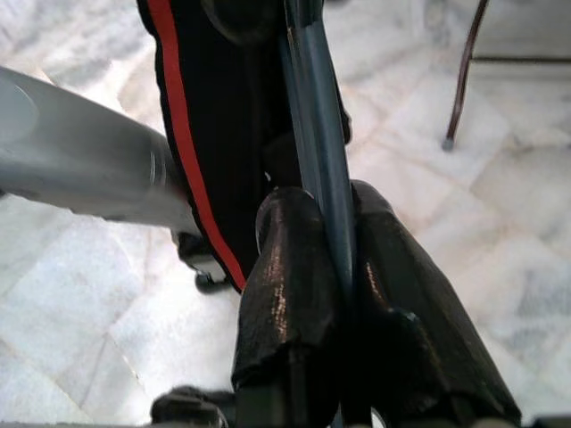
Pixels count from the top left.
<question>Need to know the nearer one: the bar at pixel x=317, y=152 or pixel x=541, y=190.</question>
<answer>the bar at pixel x=317, y=152</answer>
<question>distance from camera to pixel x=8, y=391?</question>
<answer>79.8 cm</answer>
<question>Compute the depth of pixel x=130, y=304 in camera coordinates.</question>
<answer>82.9 cm</answer>
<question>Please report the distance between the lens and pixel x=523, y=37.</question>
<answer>90.2 cm</answer>
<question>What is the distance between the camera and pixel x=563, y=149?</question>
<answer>84.4 cm</answer>
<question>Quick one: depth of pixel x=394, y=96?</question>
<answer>92.6 cm</answer>
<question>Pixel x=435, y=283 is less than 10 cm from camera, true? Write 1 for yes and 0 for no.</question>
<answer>1</answer>
